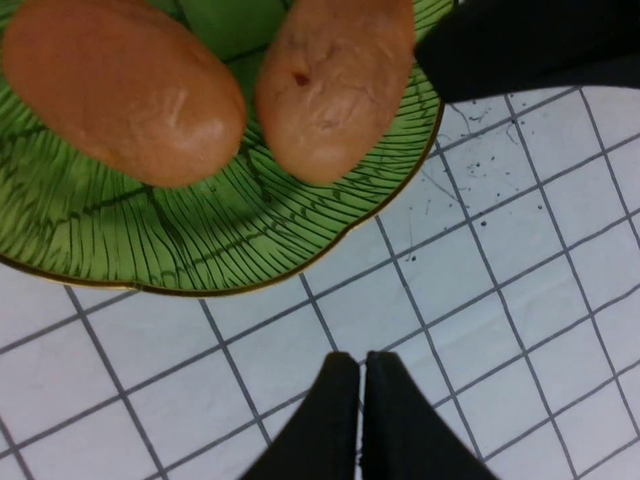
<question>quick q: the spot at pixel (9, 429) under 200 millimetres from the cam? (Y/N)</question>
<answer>N.</answer>
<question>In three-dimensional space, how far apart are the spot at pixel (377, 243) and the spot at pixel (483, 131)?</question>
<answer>About 8.6 centimetres.</answer>
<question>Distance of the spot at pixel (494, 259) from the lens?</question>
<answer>About 32.2 centimetres.</answer>
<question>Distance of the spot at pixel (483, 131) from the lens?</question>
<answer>About 32.3 centimetres.</answer>
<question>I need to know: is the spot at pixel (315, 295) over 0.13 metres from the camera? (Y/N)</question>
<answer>Y.</answer>
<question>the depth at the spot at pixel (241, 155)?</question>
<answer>About 28.8 centimetres.</answer>
